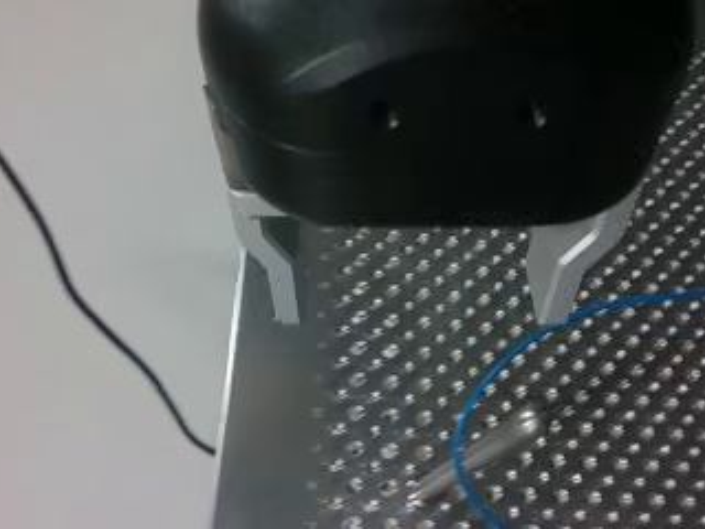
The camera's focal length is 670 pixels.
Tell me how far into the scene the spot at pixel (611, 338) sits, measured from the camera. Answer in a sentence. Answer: Measured from the camera, the spot at pixel (611, 338) is 430 mm away.
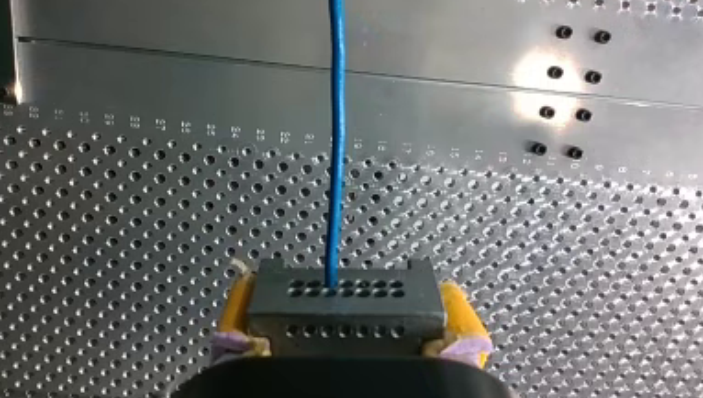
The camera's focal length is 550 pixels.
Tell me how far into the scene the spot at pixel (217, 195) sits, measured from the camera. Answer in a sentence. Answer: Measured from the camera, the spot at pixel (217, 195) is 460 mm away.
